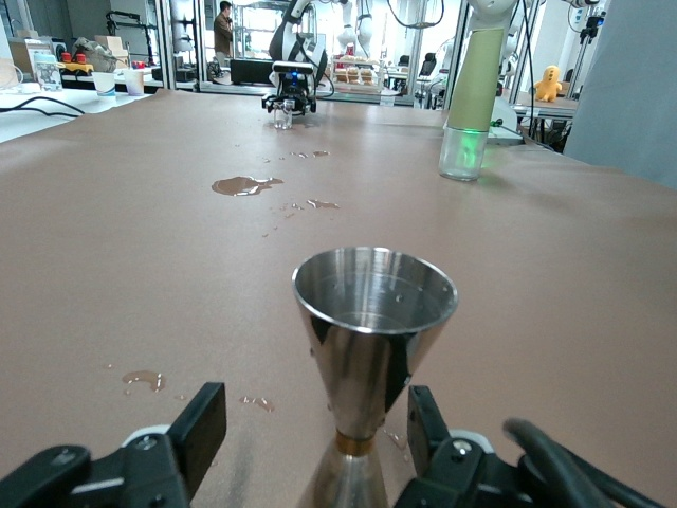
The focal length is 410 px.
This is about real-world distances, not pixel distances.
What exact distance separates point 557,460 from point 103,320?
0.286 metres

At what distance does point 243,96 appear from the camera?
5.403 feet

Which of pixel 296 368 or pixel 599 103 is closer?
pixel 296 368

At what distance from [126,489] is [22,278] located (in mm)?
308

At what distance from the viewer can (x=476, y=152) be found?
0.696m

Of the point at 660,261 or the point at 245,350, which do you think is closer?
the point at 245,350

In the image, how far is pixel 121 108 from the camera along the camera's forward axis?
115.7 centimetres

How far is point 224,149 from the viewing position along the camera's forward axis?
0.786 metres

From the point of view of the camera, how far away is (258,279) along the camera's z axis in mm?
350

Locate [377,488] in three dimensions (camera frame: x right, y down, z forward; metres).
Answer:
(0.014, 0.091, 0.160)

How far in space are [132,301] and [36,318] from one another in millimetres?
60

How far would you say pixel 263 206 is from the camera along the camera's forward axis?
513 mm

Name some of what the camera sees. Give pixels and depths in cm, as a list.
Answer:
- jigger [372, 319]: 13.7 cm

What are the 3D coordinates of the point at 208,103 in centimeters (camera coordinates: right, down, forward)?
(-45.5, -53.2, 139.9)

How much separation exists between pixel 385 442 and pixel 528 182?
0.646 meters

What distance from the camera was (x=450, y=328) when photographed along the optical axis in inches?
12.05

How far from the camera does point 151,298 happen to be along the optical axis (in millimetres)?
310
